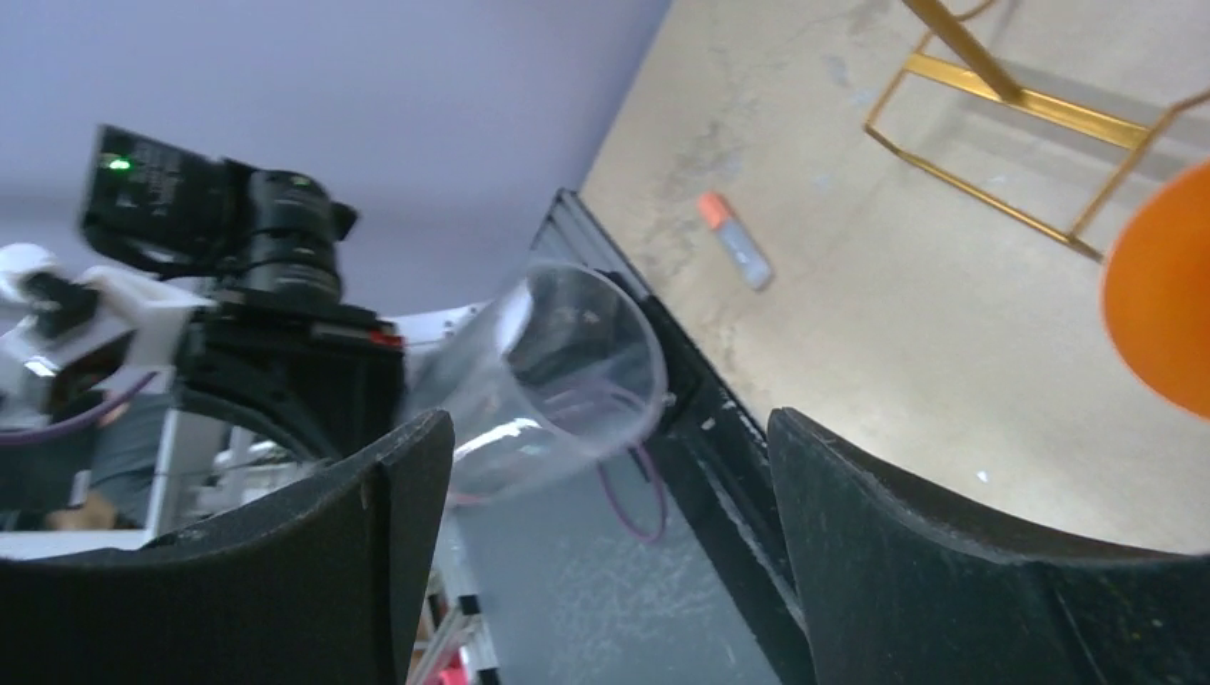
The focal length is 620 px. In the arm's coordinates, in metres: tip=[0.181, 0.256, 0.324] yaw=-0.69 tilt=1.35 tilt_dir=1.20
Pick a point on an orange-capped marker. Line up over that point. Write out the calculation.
Orange-capped marker: at (724, 224)
Where the gripper would land: (1089, 478)
Offset right in the image ≈ -0.230 m
Offset up in the image ≈ 0.241 m
Image right, in the arm's axes = (cos(yaw), sin(yaw)) = (cos(-0.69), sin(-0.69)) = (0.771, -0.637)
Image up, in the arm's axes = (-sin(yaw), cos(yaw)) = (0.637, 0.771)
Move = offset right × image right + offset up × image up = -0.230 × (0.771, -0.637) + 0.241 × (0.637, 0.771) = (-0.024, 0.332) m
New position = tip + move = (0.181, 0.256) + (-0.024, 0.332) = (0.157, 0.588) m
Distance to move = √((-0.024)² + 0.332²) = 0.333 m
Lined up already (within 0.02 m)? 0.333 ≥ 0.02, so no
